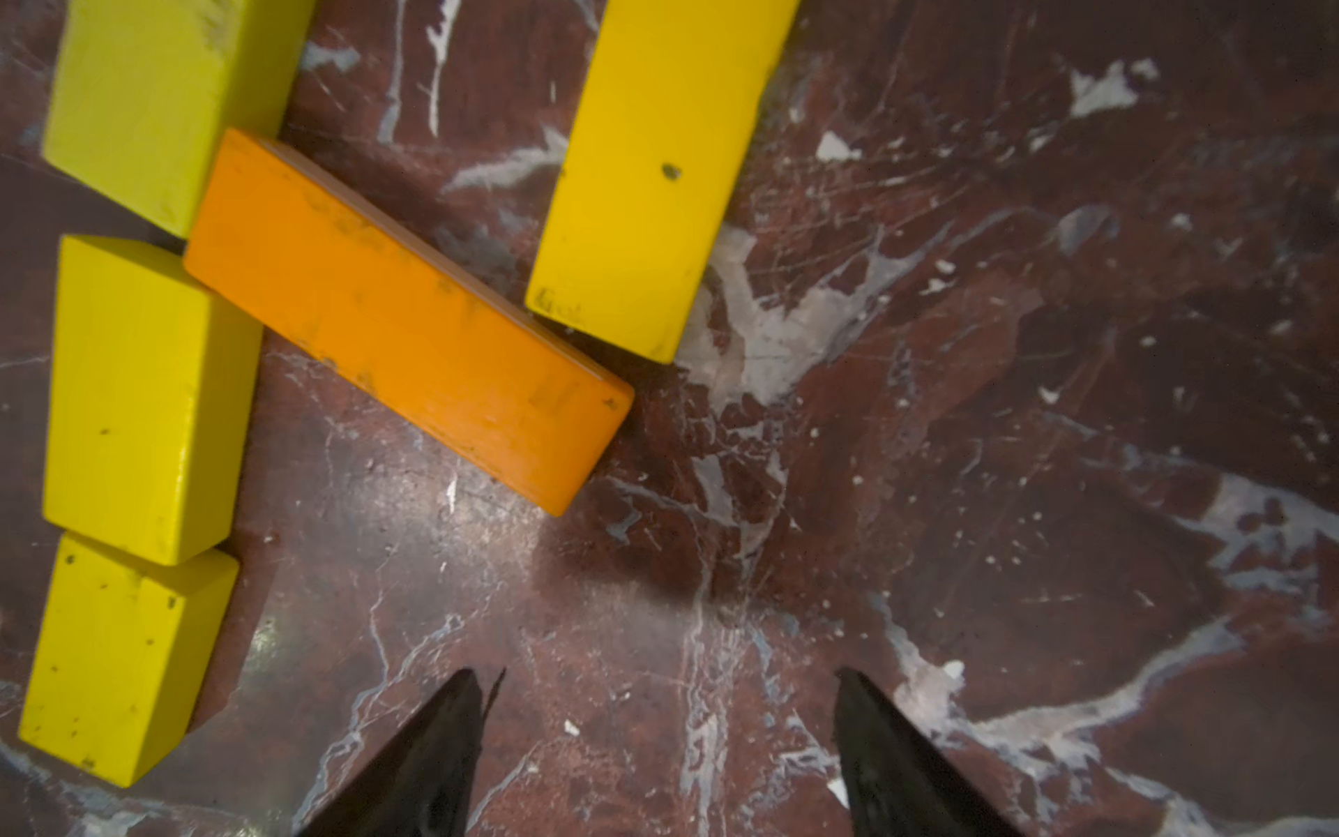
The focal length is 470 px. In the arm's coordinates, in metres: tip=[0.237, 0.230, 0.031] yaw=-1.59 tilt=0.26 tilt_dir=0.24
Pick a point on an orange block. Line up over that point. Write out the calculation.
Orange block: pixel (295, 248)
Going straight down, the gripper lands at: (663, 615)
Error right in the image ≈ -0.071 m
Error up in the image ≈ 0.080 m
Image right, in the arm's axes = (cos(yaw), sin(yaw)) = (cos(-1.59), sin(-1.59)) = (-0.019, -1.000)
Image up, in the arm's axes = (-sin(yaw), cos(yaw)) = (1.000, -0.019)
Move = error right × image right + error up × image up = -0.071 × (-0.019, -1.000) + 0.080 × (1.000, -0.019) = (0.081, 0.069) m
New position = tip + move = (0.237, 0.230) + (0.081, 0.069) = (0.318, 0.299) m
Distance to move = √(0.081² + 0.069²) = 0.106 m
Lined up before the move (within 0.02 m)? 0.106 ≥ 0.02, so no
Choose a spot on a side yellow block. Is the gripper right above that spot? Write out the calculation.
Side yellow block: pixel (685, 59)
Going straight down, the gripper lands at: (663, 615)
Error right in the image ≈ 0.003 m
Error up in the image ≈ 0.108 m
Image right, in the arm's axes = (cos(yaw), sin(yaw)) = (cos(-1.59), sin(-1.59)) = (-0.019, -1.000)
Image up, in the arm's axes = (-sin(yaw), cos(yaw)) = (1.000, -0.019)
Move = error right × image right + error up × image up = 0.003 × (-0.019, -1.000) + 0.108 × (1.000, -0.019) = (0.108, -0.005) m
New position = tip + move = (0.237, 0.230) + (0.108, -0.005) = (0.345, 0.225) m
Distance to move = √(0.108² + (-0.005)²) = 0.108 m
Lined up (within 0.02 m)? 0.108 ≥ 0.02, so no
